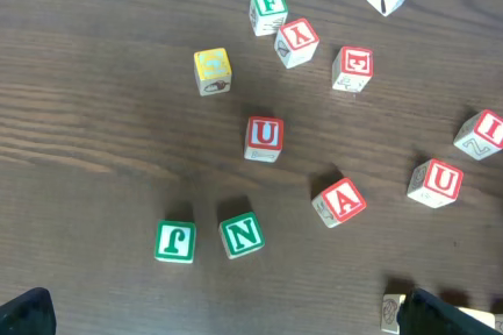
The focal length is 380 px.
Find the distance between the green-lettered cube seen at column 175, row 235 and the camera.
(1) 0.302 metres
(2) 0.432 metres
1
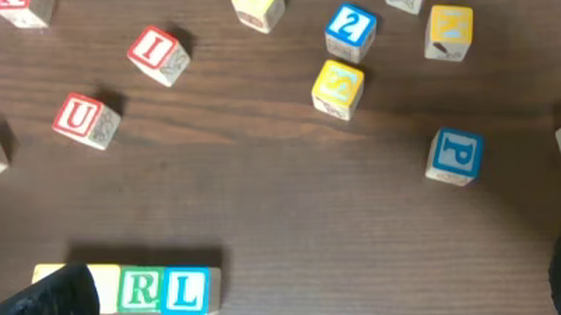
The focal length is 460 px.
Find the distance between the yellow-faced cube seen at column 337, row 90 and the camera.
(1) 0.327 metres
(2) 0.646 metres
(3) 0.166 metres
1
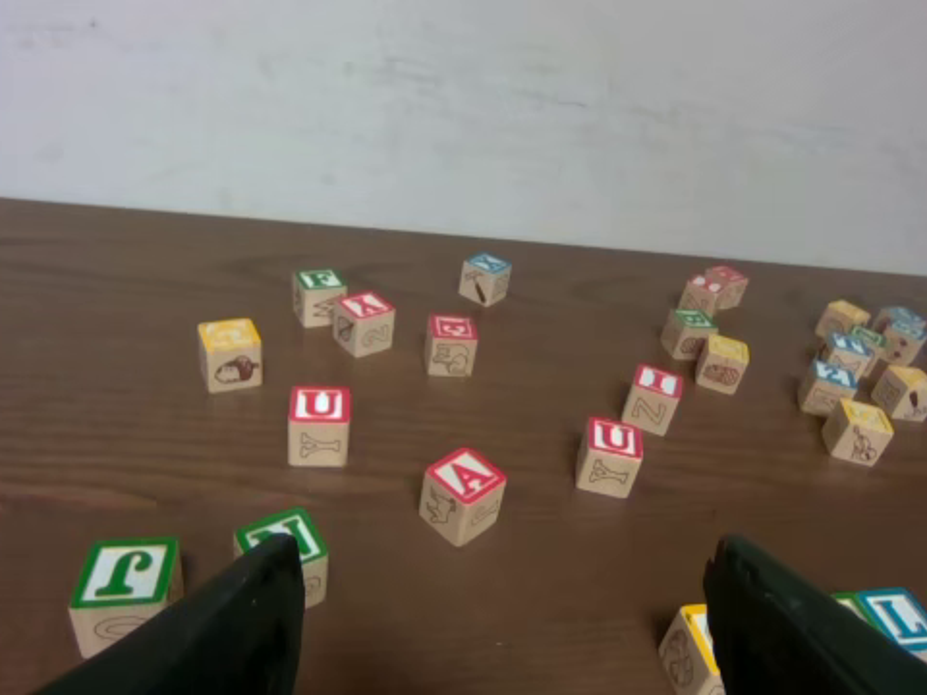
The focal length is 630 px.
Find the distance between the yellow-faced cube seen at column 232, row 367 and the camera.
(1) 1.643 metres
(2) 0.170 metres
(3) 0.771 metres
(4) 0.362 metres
4
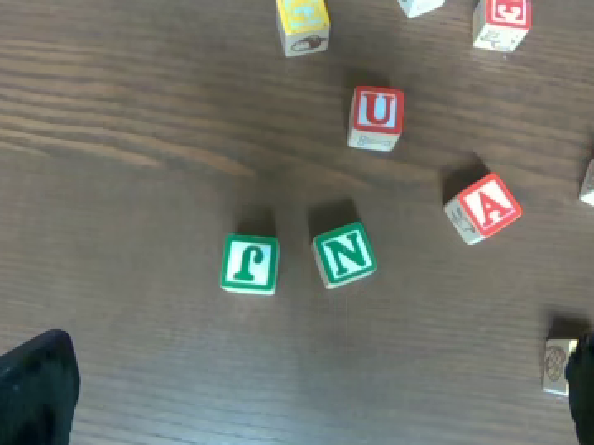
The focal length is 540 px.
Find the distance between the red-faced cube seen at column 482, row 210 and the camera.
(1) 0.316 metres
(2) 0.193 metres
1
